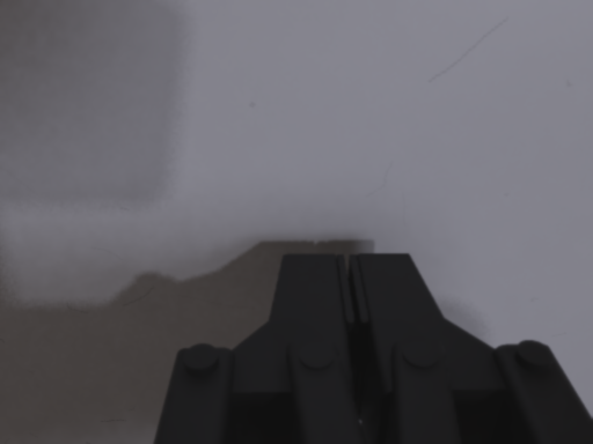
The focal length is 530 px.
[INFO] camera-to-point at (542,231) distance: 11 cm
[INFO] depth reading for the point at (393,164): 10 cm
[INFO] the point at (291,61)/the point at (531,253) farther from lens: the point at (531,253)
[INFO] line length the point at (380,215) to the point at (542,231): 3 cm
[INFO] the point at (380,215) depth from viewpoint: 10 cm
